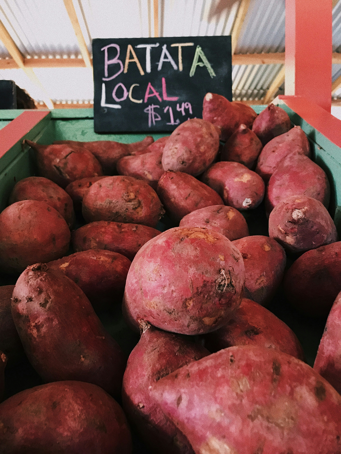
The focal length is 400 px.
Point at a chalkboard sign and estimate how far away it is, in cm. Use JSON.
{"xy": [158, 80], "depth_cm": 79.6}
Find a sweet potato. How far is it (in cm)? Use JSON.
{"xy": [64, 331], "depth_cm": 40.6}
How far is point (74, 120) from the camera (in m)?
0.785
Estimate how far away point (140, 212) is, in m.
0.568
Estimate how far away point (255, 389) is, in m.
0.335
